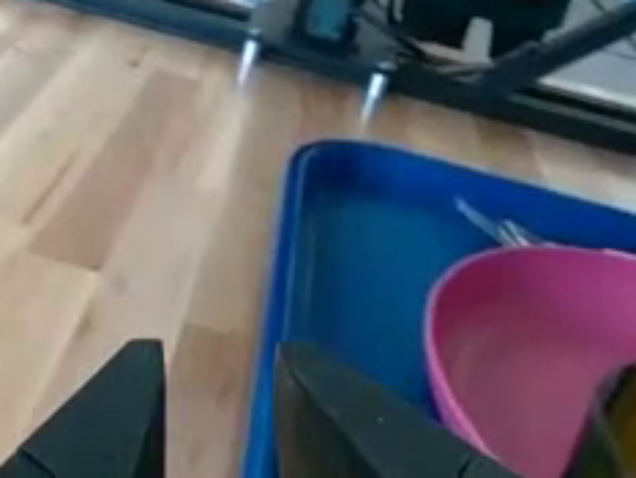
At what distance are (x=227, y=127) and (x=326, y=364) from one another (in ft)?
1.737

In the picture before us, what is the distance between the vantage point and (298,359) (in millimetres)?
101

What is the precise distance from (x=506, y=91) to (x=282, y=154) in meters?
0.263

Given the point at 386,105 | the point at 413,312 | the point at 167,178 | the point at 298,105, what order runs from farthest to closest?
the point at 386,105, the point at 298,105, the point at 167,178, the point at 413,312

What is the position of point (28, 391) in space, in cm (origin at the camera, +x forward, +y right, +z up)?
(33.6, -11.4, -6.1)

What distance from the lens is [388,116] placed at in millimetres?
721

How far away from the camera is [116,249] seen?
1.445 ft

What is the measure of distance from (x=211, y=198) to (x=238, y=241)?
0.156ft

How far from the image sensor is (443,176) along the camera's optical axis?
0.594 m

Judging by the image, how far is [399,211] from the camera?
1.885 feet

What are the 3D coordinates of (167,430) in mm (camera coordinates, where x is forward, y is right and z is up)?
(343, -59, -75)

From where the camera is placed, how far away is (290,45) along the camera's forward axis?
74.6 cm

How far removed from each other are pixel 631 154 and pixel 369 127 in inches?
9.59

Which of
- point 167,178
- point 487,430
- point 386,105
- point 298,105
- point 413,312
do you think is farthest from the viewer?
point 386,105

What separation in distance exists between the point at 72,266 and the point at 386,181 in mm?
241

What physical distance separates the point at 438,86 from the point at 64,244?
43.3 centimetres

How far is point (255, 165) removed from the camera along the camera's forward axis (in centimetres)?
57.6

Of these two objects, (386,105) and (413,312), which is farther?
(386,105)

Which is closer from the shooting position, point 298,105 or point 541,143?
point 298,105

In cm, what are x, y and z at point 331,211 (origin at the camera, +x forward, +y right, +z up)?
(54.6, 0.6, 1.7)

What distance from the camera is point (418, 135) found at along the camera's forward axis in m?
0.703

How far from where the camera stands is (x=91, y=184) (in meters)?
0.492

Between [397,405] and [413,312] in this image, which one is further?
[413,312]
